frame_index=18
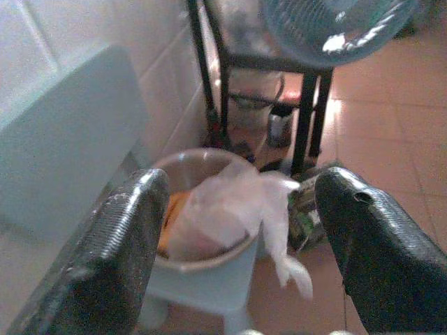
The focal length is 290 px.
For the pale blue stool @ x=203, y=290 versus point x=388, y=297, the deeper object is the pale blue stool @ x=203, y=290.
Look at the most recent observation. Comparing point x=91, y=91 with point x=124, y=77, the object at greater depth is point x=124, y=77.
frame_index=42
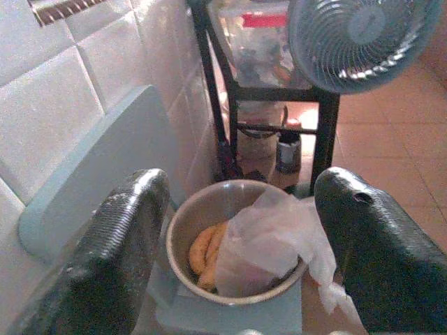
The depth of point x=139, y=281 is 7.4 centimetres.
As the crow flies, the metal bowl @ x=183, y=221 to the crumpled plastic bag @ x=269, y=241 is 21.1 centimetres.
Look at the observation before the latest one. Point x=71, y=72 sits 41.6 centimetres from the camera.
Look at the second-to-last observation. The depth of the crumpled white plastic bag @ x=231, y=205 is 48.1 centimetres.
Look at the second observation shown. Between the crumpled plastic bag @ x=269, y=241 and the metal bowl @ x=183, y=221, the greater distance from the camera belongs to the metal bowl.
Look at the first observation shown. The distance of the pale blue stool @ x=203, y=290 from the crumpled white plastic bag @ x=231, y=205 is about 17.6 centimetres.
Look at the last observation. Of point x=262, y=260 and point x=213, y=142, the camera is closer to point x=262, y=260.
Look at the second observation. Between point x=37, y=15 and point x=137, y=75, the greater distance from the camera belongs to point x=137, y=75.
